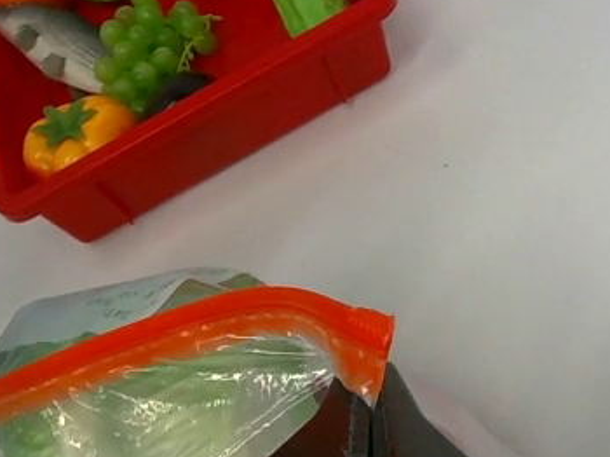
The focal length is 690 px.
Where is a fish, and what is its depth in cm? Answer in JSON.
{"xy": [60, 40], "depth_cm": 54.0}
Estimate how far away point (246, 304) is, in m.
0.162
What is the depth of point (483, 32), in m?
0.497
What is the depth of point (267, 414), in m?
0.182
